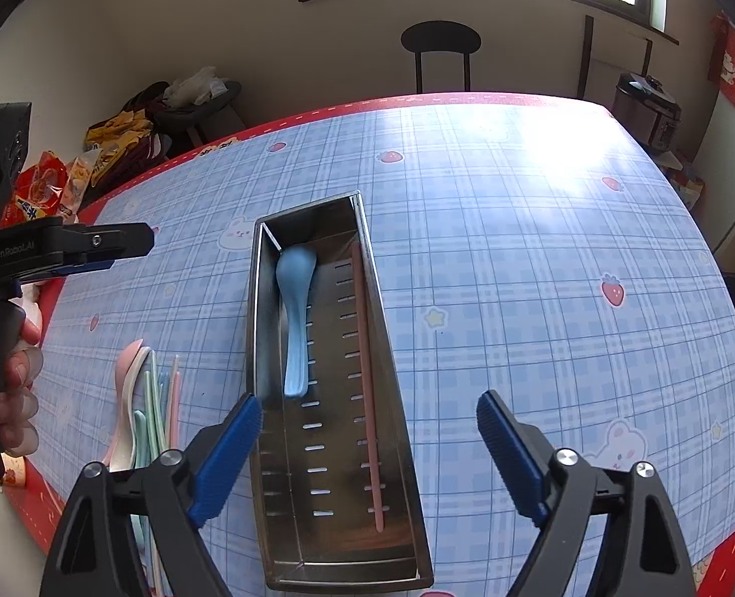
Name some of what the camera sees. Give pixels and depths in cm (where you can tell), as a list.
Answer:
- long steel tray [384,358]: 17.7 cm
- pink chopstick [368,377]: 21.4 cm
- rice cooker [645,107]
- blue spoon [296,308]: 24.2 cm

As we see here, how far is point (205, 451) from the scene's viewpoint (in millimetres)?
73

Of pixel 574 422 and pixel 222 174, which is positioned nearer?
pixel 574 422

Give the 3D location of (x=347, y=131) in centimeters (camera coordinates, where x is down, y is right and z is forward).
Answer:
(-23.2, -2.7, 38.6)

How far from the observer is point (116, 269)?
36.0 cm

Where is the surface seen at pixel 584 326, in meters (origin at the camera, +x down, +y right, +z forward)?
(0.020, 0.168, 0.196)

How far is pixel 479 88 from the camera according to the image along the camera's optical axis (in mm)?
958

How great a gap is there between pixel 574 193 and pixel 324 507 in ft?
1.199

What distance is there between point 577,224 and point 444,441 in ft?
0.763

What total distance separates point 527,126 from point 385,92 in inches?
34.69

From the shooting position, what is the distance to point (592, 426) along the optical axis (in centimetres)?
16.0

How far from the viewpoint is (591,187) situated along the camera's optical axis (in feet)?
0.857

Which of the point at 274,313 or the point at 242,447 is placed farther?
the point at 274,313

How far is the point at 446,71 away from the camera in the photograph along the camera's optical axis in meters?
0.876

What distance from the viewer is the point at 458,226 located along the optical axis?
0.265 m

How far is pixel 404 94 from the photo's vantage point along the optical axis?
39.38 inches

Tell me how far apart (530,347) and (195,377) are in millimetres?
277

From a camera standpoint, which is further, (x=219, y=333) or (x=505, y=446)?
(x=219, y=333)
